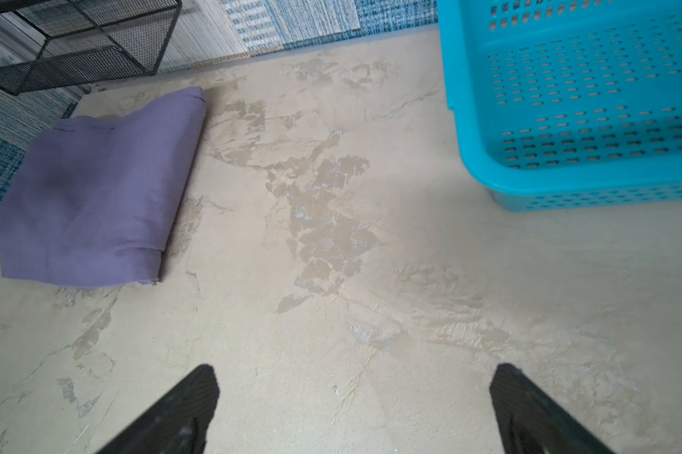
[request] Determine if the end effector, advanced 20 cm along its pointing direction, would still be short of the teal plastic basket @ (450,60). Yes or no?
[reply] No.
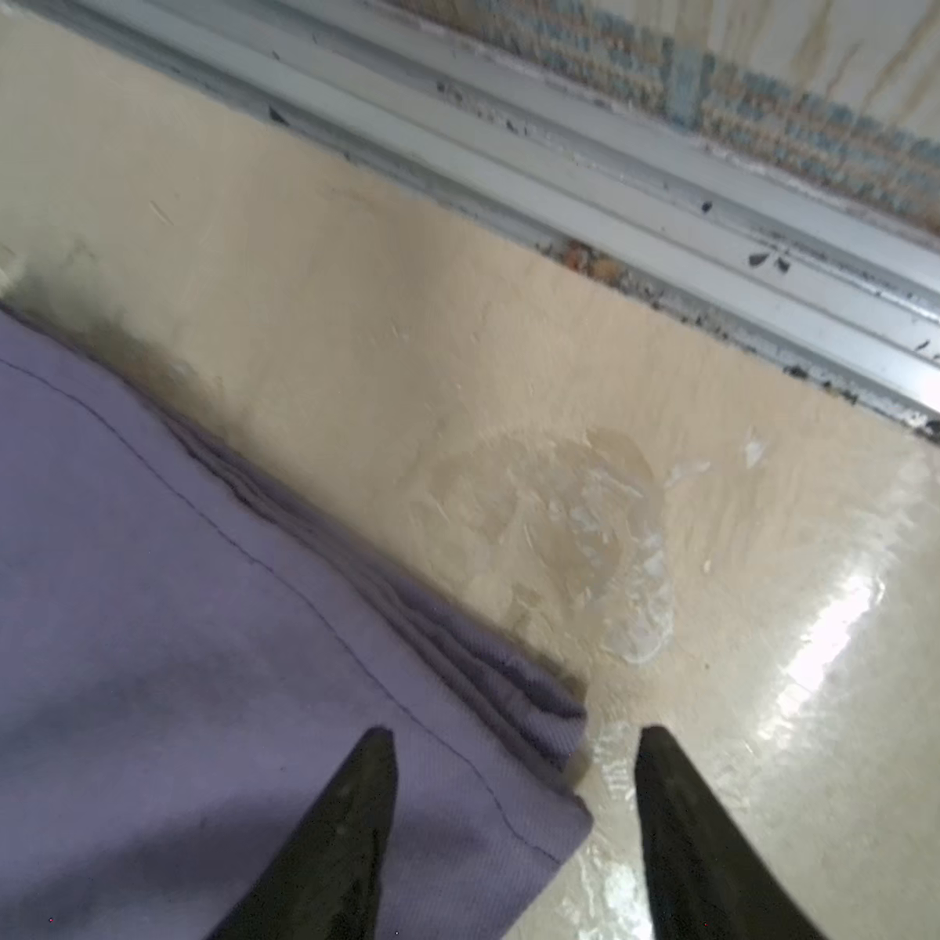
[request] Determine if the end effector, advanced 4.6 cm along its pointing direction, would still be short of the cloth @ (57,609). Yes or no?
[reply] Yes.
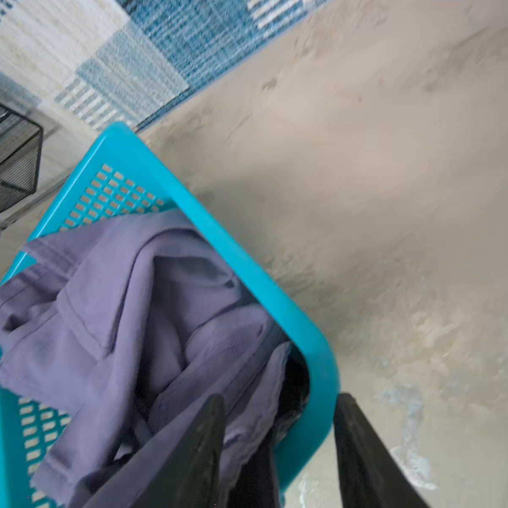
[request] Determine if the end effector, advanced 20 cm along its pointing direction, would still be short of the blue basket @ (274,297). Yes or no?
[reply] No.
